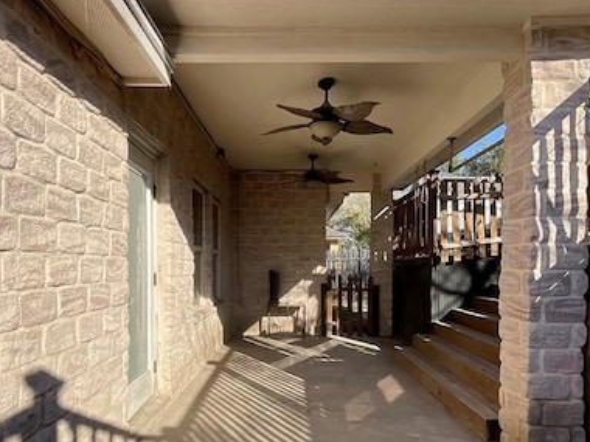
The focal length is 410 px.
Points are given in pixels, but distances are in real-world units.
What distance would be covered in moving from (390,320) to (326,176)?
281 centimetres

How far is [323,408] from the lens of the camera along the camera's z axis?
341cm

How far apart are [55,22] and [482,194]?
15.7 ft

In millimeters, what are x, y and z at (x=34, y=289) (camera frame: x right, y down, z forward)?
(-1098, 297, 1717)

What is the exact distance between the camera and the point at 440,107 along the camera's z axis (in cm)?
459

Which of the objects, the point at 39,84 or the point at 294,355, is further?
the point at 294,355

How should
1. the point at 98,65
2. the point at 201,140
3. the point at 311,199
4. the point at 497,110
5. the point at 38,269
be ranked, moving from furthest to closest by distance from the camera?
1. the point at 311,199
2. the point at 201,140
3. the point at 497,110
4. the point at 98,65
5. the point at 38,269

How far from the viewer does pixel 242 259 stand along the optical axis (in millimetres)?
7395

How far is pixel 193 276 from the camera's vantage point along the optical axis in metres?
4.68

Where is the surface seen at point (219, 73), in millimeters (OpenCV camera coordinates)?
(-666, -1271, 3831)

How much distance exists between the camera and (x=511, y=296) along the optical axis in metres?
2.60

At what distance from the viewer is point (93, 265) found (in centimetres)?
223

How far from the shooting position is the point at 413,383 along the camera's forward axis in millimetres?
4207

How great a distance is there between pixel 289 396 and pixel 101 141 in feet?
8.85

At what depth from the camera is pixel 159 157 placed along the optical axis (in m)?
3.81

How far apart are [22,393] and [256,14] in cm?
236

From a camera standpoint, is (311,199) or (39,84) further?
(311,199)

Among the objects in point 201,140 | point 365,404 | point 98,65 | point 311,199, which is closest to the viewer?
point 98,65

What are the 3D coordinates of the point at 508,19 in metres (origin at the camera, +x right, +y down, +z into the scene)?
(1.29, -1.19, 2.66)

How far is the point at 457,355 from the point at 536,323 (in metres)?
1.70

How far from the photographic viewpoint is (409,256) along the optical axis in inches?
241

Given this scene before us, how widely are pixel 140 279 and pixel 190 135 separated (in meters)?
1.96
